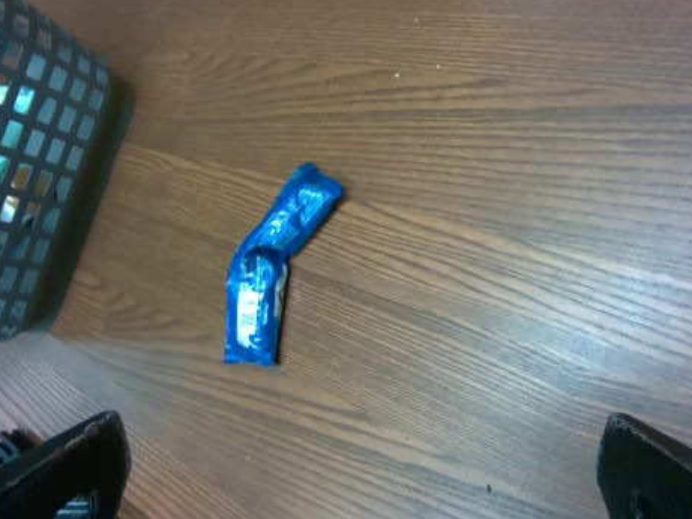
What's the depth to the spot at <658, 173>?
[A] 31.6 centimeters [B] 62.7 centimeters [C] 124.6 centimeters [D] 15.9 centimeters
A

how far past the spot at <221, 377> is the spot at <90, 260>, depth-wise
[A] 8.4 centimeters [B] 30.3 centimeters [C] 19.7 centimeters [D] 12.9 centimeters
D

Distance from camera: which is greater, the spot at <503, 461> or the spot at <315, 410>?
[A] the spot at <315, 410> [B] the spot at <503, 461>
A

Check: the spot at <689, 29> nearer than 60 centimeters to camera?
[A] No [B] Yes
B

Report the depth value at the spot at <683, 374>.
[A] 28.8 centimeters [B] 43.2 centimeters [C] 19.2 centimeters [D] 64.7 centimeters
A

